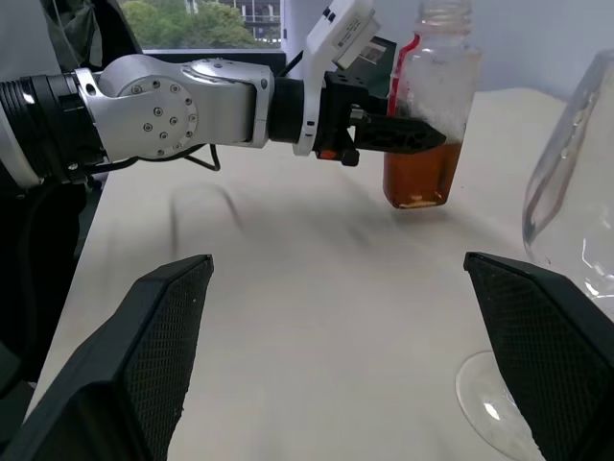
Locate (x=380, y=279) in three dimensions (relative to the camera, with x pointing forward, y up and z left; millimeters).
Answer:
(288, -37, -59)

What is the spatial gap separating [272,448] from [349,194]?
0.869ft

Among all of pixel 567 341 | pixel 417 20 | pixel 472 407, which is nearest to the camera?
pixel 567 341

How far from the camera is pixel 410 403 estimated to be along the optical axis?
8.10 inches

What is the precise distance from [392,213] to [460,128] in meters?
0.096

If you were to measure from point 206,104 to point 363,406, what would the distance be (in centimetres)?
22.1

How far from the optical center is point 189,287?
85 mm

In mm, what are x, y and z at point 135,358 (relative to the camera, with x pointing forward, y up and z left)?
(61, -21, 27)

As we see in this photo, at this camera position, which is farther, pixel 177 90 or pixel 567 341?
pixel 177 90

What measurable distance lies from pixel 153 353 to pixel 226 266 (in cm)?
23.5

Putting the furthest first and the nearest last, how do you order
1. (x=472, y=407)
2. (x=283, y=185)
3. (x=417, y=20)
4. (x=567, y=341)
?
(x=283, y=185) > (x=417, y=20) > (x=472, y=407) > (x=567, y=341)

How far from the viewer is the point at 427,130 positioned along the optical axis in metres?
0.310

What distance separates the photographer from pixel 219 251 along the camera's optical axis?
31.6cm

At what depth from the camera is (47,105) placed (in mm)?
231

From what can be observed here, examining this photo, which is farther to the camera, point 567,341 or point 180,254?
point 180,254

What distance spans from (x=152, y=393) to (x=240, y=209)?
0.313m

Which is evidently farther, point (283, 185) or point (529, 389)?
point (283, 185)

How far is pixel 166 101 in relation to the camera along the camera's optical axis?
0.834 feet

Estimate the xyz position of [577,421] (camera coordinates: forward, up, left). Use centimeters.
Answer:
(6.3, -3.2, -4.6)

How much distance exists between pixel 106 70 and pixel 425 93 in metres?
0.234

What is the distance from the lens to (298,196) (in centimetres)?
39.4

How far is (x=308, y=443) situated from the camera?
18.7 cm

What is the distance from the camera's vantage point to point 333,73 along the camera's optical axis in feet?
0.936
